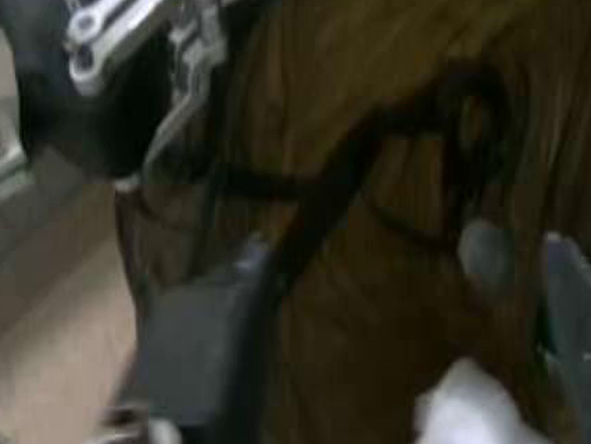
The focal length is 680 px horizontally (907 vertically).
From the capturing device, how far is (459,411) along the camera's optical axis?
1.126ft

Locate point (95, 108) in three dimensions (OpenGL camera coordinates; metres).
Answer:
(-0.066, 0.028, -0.234)

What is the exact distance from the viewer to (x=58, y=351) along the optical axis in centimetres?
85.6

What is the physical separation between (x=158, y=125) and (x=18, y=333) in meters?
0.715

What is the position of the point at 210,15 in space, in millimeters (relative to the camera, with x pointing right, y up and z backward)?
(-29, 54, -244)

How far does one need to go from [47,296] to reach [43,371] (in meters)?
0.083

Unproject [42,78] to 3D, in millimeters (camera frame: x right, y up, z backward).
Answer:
(-82, 35, -230)

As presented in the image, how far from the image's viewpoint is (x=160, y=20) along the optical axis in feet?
0.771

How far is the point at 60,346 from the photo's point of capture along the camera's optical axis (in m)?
0.857

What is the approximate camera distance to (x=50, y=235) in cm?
93.4

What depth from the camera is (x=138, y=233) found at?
0.919 ft

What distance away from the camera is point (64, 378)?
832 mm

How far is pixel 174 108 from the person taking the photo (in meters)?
0.253

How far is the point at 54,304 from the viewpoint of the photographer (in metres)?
0.889
